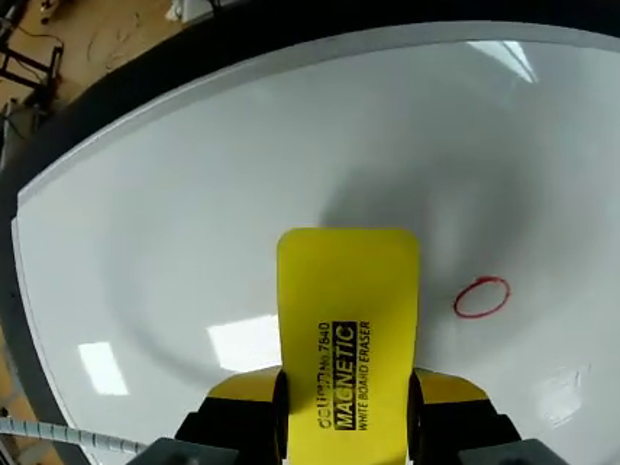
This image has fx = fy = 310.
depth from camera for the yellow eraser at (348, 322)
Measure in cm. 9.2cm
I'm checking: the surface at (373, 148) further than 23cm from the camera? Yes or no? No
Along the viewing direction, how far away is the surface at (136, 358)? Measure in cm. 17.3cm
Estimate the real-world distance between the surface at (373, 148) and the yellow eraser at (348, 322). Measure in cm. 9.2cm
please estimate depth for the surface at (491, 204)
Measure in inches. 5.5in
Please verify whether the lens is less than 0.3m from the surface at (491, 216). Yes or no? Yes
